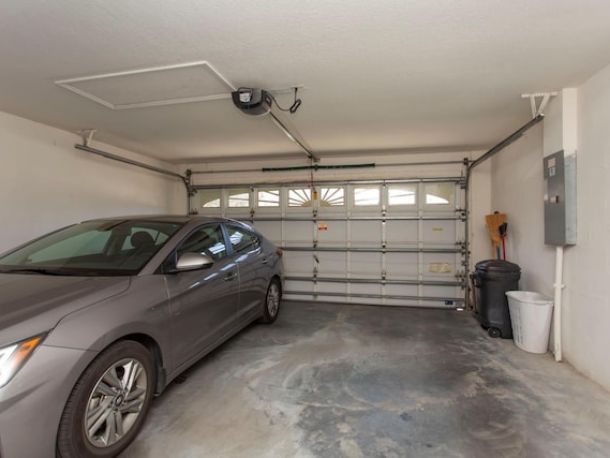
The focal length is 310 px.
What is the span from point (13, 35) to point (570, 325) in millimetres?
5269

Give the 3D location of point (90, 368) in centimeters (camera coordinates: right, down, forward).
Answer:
(-113, 73, 162)

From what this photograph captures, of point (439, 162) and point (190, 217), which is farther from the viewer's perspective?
point (439, 162)

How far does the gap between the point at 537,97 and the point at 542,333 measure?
2494 millimetres

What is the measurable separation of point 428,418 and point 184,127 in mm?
4167

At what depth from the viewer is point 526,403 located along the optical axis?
2364 mm

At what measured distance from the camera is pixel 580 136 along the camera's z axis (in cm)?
295

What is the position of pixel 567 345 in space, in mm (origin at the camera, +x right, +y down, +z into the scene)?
(2649, 1177, 3095)

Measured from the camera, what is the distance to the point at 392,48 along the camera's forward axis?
89.8 inches

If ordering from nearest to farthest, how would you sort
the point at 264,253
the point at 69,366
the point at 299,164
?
the point at 69,366
the point at 264,253
the point at 299,164

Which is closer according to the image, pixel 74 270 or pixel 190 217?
pixel 74 270

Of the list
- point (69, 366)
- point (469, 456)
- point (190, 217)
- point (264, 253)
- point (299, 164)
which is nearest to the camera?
point (69, 366)

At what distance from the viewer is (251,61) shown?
248 centimetres

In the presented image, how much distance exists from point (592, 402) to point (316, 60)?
3.44 metres

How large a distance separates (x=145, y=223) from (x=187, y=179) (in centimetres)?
391

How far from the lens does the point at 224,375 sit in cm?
279

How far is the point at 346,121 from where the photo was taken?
3.89 meters

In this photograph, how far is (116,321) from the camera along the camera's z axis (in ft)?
5.79

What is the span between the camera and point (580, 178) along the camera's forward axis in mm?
2946

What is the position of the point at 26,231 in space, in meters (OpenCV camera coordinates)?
(-3.40, 0.02, 3.76)

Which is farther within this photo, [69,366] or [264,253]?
[264,253]

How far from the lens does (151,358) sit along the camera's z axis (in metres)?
2.06

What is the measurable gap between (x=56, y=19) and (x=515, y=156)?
5182 mm
